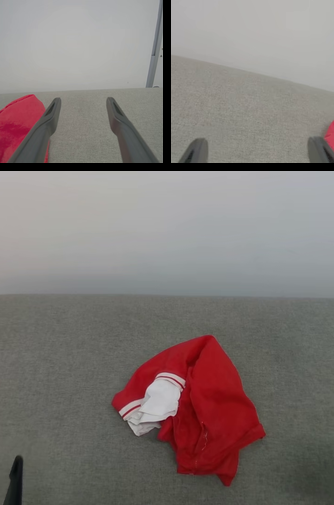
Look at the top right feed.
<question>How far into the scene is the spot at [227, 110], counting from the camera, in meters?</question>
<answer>about 0.357 meters</answer>
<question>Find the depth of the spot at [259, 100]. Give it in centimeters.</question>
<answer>about 40.5 centimeters</answer>
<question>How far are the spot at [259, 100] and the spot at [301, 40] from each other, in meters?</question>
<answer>about 0.322 meters</answer>
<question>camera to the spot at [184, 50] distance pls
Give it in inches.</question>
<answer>about 26.8 inches</answer>
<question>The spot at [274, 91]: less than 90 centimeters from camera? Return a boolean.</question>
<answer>true</answer>
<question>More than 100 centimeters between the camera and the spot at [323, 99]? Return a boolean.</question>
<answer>false</answer>
